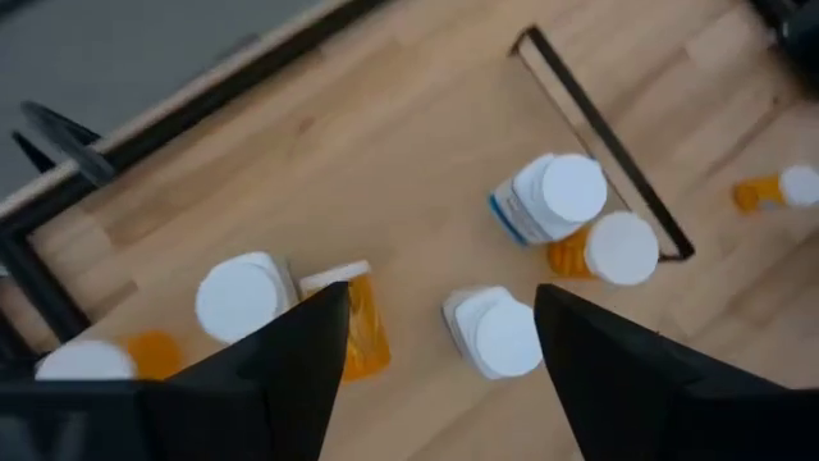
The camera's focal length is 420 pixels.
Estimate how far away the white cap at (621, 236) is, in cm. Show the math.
Real size ≈ 4.4 cm
Edge pixels: (621, 211), (621, 284)
Size in pixels = 284 − 211 = 73 px
Depth = focal length × real size ÷ size in pixels = 420 × 4.4 ÷ 73 = 25.3 cm
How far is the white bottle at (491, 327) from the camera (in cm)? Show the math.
Real size ≈ 5.2 cm
Edge pixels: (482, 287), (502, 377)
Size in pixels = √((502 − 482)² + (377 − 287)²) = 92 px
Depth = focal length × real size ÷ size in pixels = 420 × 5.2 ÷ 92 = 23.7 cm
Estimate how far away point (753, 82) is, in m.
0.52
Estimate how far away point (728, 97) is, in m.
0.52
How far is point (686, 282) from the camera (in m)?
0.48
